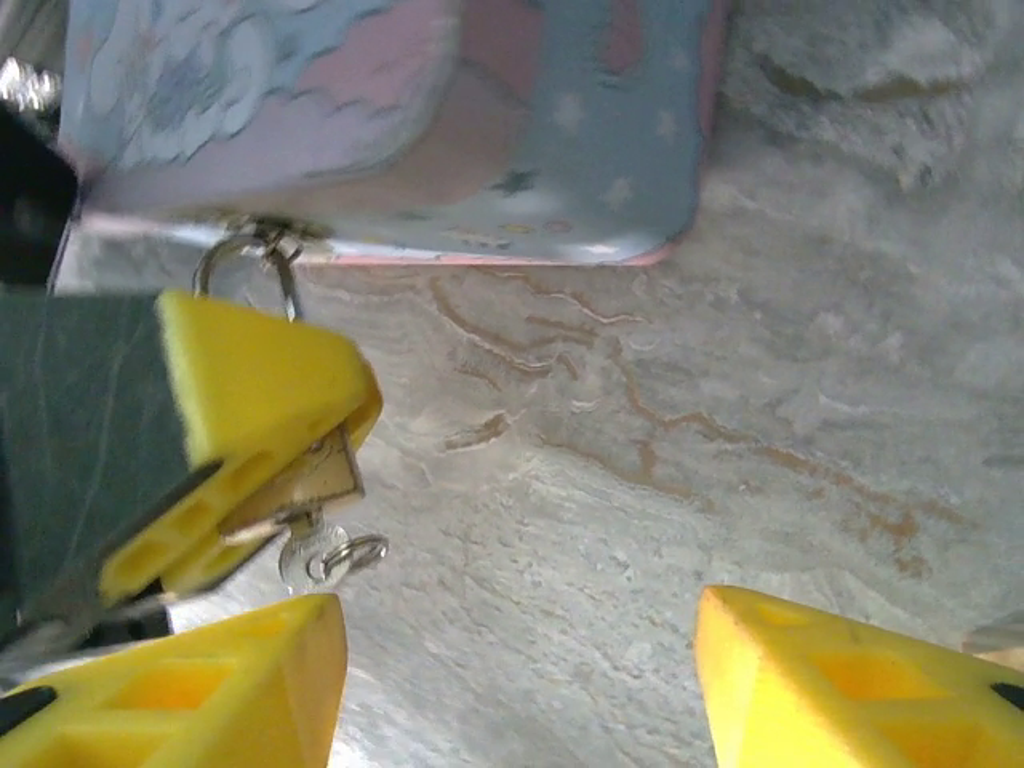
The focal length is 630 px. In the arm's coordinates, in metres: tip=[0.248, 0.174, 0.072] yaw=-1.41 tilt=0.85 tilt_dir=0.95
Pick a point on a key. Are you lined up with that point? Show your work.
Key: at (317, 552)
Spot straight below the gripper: (683, 565)
Gap right in the image ≈ -0.056 m
Gap up in the image ≈ 0.005 m
Image right, in the arm's axes = (cos(yaw), sin(yaw)) = (cos(-1.41), sin(-1.41)) = (0.160, -0.987)
Image up, in the arm's axes = (-sin(yaw), cos(yaw)) = (0.987, 0.160)
Move = gap right · image right + gap up · image up = -0.056 · (0.160, -0.987) + 0.005 · (0.987, 0.160) = (-0.004, 0.056) m
New position = tip + move = (0.248, 0.174) + (-0.004, 0.056) = (0.244, 0.230) m
Distance to move = √((-0.004)² + 0.056²) = 0.056 m
Lined up (within 0.02 m)? 0.056 ≥ 0.02, so no
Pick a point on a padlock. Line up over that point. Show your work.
Padlock: at (304, 472)
Spot straight below the gripper: (683, 565)
Gap right in the image ≈ -0.058 m
Gap up in the image ≈ 0.023 m
Image right, in the arm's axes = (cos(yaw), sin(yaw)) = (cos(-1.41), sin(-1.41)) = (0.160, -0.987)
Image up, in the arm's axes = (-sin(yaw), cos(yaw)) = (0.987, 0.160)
Move = gap right · image right + gap up · image up = -0.058 · (0.160, -0.987) + 0.023 · (0.987, 0.160) = (0.013, 0.061) m
New position = tip + move = (0.248, 0.174) + (0.013, 0.061) = (0.261, 0.235) m
Distance to move = √(0.013² + 0.061²) = 0.062 m
Already lined up (within 0.02 m)? 0.062 ≥ 0.02, so no
